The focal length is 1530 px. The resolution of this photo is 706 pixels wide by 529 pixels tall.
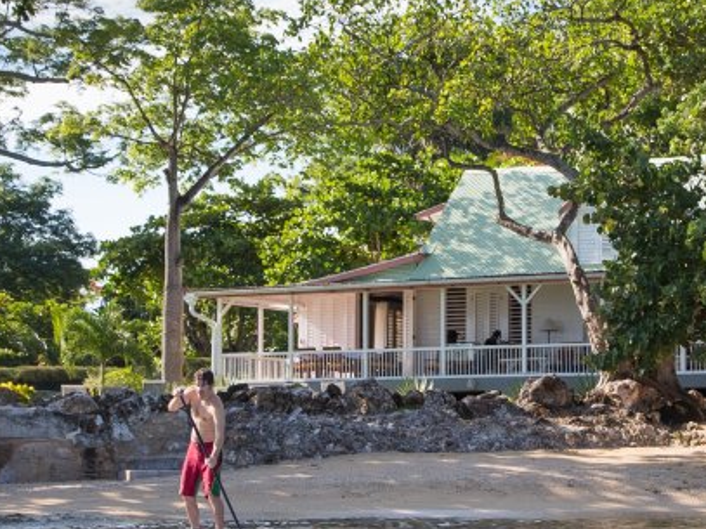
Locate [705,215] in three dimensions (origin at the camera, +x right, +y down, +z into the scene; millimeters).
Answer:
(6163, -851, 26457)

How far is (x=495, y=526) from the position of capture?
65.5ft

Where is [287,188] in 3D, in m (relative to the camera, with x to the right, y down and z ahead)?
(-2.27, -2.65, 53.39)

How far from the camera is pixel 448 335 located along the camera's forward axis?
1685 inches

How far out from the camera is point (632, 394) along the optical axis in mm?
30046

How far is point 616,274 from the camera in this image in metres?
27.1

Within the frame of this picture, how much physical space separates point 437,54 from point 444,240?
35.1 ft

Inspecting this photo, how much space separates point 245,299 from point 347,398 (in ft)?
39.2

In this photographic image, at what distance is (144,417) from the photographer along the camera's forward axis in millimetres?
28819

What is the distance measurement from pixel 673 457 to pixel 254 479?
728cm

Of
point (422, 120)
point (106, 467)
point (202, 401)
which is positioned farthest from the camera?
point (422, 120)

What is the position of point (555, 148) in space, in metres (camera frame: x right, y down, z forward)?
(4.41, -2.53, 33.04)

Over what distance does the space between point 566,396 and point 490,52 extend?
734 centimetres

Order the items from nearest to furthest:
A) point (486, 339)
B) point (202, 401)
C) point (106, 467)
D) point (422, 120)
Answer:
point (202, 401) < point (106, 467) < point (422, 120) < point (486, 339)

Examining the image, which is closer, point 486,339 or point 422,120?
point 422,120

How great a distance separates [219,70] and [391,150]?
34.2ft

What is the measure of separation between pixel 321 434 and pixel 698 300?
24.1ft

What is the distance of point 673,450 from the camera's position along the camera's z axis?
26.9m

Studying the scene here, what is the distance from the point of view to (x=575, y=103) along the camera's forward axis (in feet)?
109

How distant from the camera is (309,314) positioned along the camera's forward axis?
46.3 meters

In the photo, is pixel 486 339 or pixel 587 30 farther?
pixel 486 339

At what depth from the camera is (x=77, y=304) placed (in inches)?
2639

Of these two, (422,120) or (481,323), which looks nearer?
(422,120)
